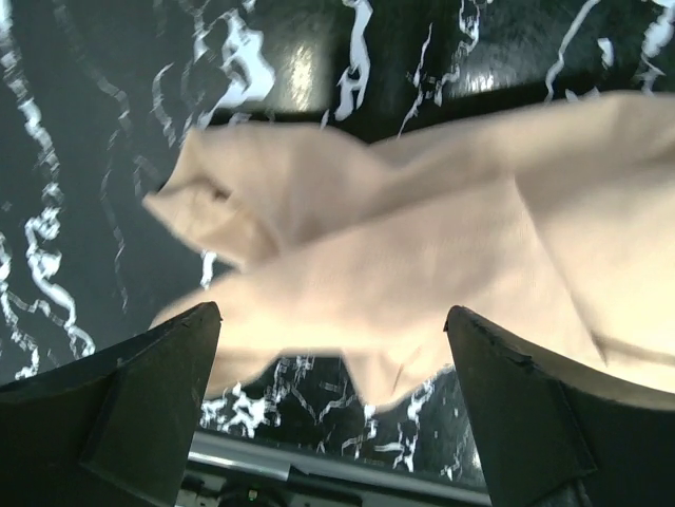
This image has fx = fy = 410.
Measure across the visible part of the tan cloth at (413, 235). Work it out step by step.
True span ≈ 12.9 cm
Edge pixels: (408, 135), (422, 381)
Span in pixels = √((422 − 408)² + (381 − 135)²) = 246 px
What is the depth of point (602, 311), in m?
0.175
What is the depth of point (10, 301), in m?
0.303
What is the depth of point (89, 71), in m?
0.211
